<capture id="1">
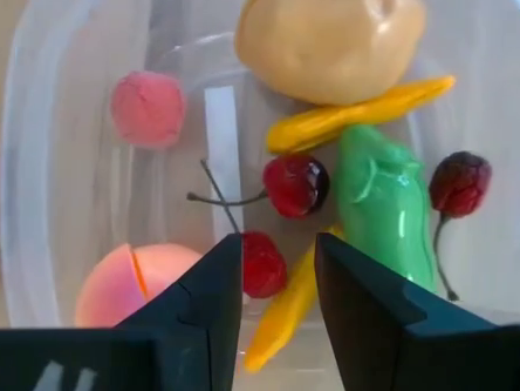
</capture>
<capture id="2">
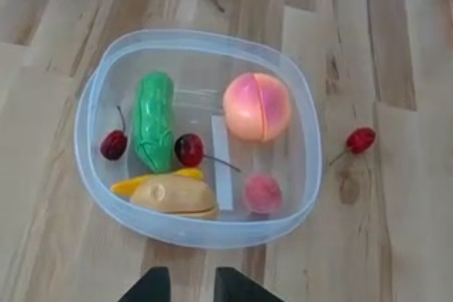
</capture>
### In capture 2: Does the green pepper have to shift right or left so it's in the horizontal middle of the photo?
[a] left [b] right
[b]

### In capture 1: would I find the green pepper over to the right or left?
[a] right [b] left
[a]

